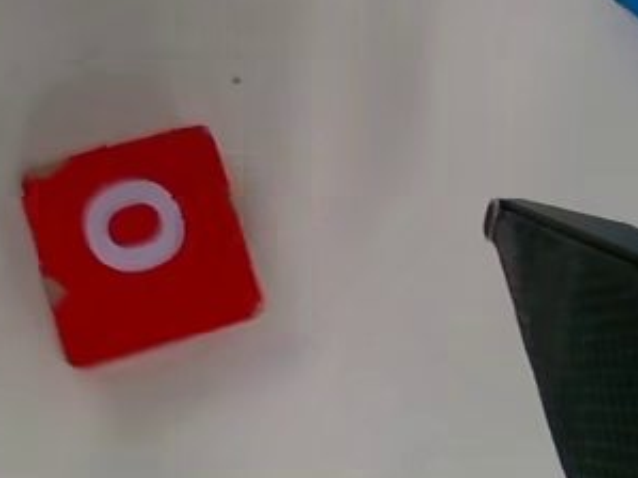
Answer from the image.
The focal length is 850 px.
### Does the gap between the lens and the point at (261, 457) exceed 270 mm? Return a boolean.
False

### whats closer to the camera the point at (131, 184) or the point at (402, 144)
The point at (131, 184).

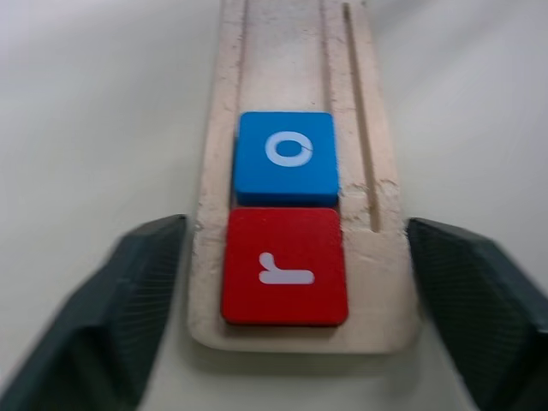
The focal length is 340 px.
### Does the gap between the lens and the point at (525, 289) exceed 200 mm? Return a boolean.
False

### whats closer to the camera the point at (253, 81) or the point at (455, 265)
The point at (455, 265).

